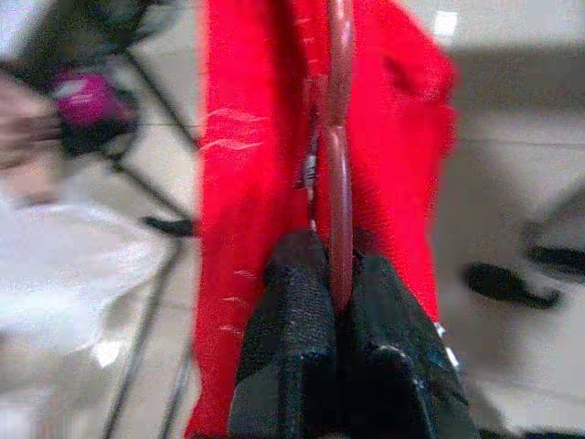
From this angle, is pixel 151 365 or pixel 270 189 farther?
pixel 151 365

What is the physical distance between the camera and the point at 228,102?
0.125m

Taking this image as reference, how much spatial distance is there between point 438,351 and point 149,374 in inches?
35.90

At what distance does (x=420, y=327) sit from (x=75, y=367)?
1.054 m

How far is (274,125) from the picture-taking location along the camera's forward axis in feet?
0.410

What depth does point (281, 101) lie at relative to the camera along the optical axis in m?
0.127

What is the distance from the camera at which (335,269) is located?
0.223ft

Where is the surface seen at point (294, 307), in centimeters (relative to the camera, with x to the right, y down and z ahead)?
(0.0, 1.4, 6.2)

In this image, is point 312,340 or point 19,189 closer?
point 312,340

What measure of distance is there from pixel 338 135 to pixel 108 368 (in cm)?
99.7

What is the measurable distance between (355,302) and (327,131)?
0.031 meters

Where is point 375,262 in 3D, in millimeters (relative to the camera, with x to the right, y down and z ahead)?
(16, 8, 72)

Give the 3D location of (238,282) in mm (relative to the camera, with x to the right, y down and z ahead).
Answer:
(-16, 16, 101)

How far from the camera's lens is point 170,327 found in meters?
0.875

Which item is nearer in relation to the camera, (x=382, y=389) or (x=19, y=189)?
(x=382, y=389)

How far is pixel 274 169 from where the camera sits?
119 millimetres

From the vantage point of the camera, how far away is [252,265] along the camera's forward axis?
10.1 centimetres

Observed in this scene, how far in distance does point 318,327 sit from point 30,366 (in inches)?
45.02

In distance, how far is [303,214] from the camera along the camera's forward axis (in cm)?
11.0

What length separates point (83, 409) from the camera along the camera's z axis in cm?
85.4

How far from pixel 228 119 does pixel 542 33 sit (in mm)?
1117

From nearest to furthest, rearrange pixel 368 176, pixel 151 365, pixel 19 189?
pixel 368 176, pixel 19 189, pixel 151 365

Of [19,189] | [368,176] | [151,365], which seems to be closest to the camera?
[368,176]
